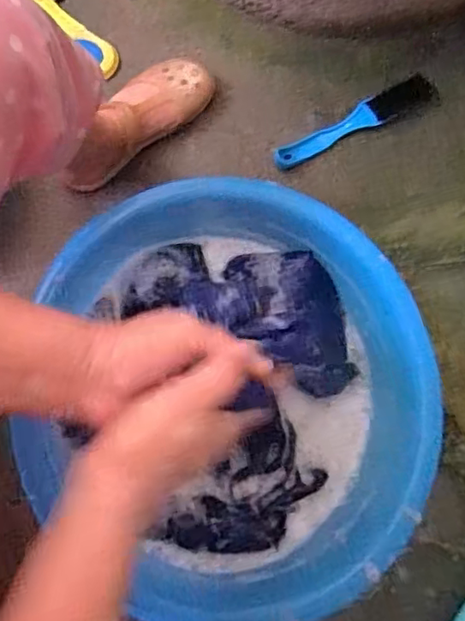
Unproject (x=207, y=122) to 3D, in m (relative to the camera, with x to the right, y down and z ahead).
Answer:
(-0.033, -0.260, 0.783)

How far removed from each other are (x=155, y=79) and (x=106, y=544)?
1.911 ft

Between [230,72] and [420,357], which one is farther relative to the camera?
[230,72]

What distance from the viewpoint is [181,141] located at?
77.5 centimetres

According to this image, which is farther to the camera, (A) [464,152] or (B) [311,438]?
(A) [464,152]

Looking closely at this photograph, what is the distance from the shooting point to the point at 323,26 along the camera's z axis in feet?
2.474

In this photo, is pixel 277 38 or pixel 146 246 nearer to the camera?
pixel 146 246

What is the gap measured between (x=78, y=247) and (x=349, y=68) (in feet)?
1.427

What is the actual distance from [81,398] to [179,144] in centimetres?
50.7

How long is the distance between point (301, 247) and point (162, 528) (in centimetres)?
30.7

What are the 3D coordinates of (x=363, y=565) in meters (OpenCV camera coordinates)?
(0.109, 0.207, 0.582)

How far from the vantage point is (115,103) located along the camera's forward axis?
0.700 meters

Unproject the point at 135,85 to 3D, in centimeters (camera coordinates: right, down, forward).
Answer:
(-12.6, -29.3, 72.0)

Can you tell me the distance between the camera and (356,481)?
2.119 ft

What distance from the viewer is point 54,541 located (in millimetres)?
306

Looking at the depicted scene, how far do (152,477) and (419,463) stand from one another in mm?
365

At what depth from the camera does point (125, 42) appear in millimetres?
789

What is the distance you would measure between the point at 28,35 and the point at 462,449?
0.645m

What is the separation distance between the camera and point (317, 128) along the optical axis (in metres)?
0.762

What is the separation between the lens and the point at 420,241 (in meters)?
0.778

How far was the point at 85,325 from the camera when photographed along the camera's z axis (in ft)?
1.160
